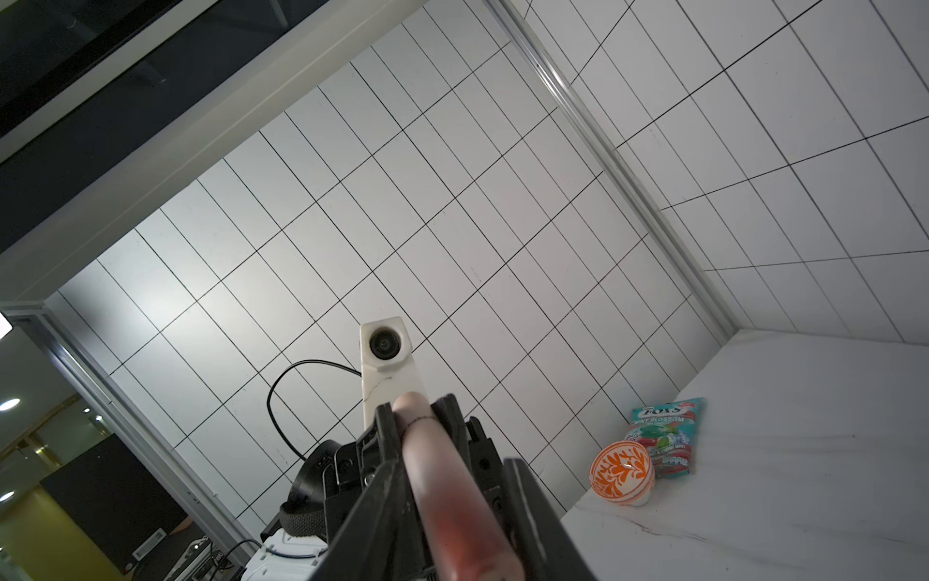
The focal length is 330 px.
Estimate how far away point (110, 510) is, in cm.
63.3
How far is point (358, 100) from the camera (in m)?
0.664
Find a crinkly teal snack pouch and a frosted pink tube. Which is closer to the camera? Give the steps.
Crinkly teal snack pouch: pixel (663, 424), depth ≈ 62.4 cm
Frosted pink tube: pixel (472, 551), depth ≈ 7.5 cm
Compare the depths: 7.5 < 62.4
Answer: frosted pink tube
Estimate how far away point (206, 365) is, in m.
0.616
